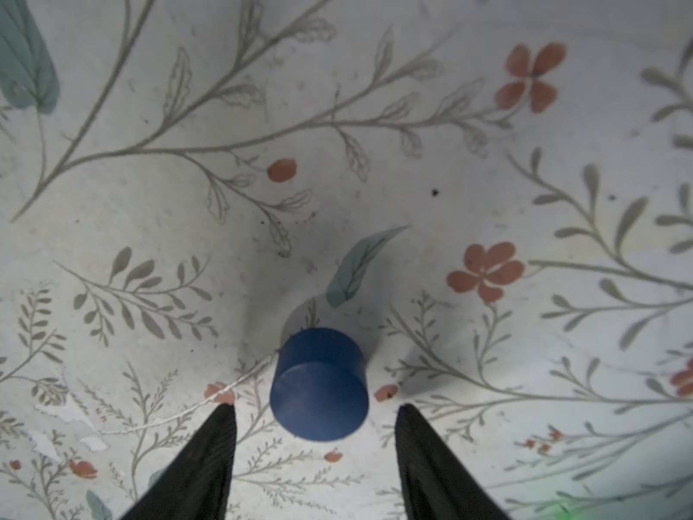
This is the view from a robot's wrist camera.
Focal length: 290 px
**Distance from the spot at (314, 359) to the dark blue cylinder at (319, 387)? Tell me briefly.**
The distance is about 0.8 cm.

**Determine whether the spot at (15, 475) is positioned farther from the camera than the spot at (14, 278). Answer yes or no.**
Yes

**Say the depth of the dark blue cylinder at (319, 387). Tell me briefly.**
I'd say 8.5 cm.

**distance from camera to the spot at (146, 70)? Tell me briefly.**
6.7 cm from the camera.

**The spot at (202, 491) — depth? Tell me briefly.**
6.4 cm.

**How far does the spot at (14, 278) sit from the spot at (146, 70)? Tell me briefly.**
That's roughly 8.1 cm.

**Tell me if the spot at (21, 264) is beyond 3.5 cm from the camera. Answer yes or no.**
Yes

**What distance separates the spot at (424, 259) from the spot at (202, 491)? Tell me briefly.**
Straight line: 7.8 cm.

